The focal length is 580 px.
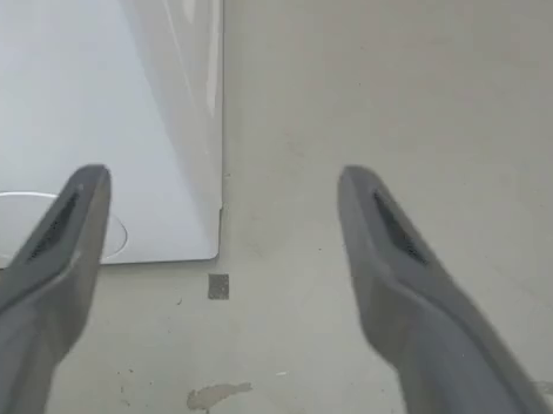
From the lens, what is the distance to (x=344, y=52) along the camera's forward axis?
1.852ft

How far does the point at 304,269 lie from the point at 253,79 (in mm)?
204

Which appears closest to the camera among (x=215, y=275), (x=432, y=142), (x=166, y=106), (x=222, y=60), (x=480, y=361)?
(x=480, y=361)

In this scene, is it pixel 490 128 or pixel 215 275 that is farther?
pixel 490 128

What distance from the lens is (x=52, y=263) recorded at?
8.3 cm

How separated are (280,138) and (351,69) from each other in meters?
0.103

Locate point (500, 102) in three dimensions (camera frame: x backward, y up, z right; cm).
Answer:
(-52.5, 9.3, 19.5)

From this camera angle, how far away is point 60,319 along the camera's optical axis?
0.082 meters

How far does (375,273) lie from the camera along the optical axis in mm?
89

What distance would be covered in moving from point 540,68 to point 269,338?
34.6 cm

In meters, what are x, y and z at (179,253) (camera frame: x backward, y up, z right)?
(-0.418, -0.034, -0.072)

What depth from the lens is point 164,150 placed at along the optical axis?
11.91 inches

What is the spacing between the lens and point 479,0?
1.915 feet

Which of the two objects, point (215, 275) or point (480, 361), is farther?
point (215, 275)

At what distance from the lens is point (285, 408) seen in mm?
412

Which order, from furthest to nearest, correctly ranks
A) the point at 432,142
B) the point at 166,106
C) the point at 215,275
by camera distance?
the point at 432,142, the point at 215,275, the point at 166,106

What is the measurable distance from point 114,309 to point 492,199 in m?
0.311

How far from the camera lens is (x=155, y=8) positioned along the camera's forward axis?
253 millimetres

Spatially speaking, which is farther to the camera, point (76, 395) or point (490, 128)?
point (490, 128)

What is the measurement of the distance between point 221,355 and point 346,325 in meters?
0.094

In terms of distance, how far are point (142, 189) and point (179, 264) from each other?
140mm

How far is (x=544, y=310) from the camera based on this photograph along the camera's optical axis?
1.433 feet

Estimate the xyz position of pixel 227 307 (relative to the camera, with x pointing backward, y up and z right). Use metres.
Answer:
(-0.448, -0.077, -0.039)
